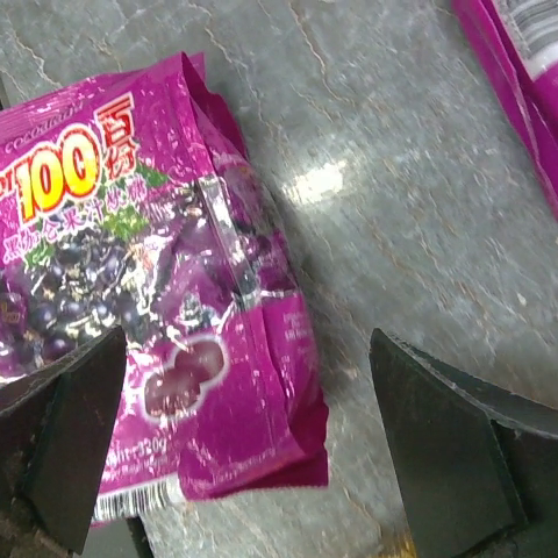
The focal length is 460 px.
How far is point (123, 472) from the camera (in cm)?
15.7
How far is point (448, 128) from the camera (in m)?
0.185
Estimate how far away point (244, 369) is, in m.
0.148
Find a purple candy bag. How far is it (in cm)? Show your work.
Location: (122, 215)
Edge pixels: (77, 84), (158, 505)
Apparent span = √((158 - 77)² + (505 - 84)²) = 429 px
Physical span ≈ 16.5 cm
Depth = focal length × physical span / apparent span = 460 × 16.5 / 429 = 17.7 cm
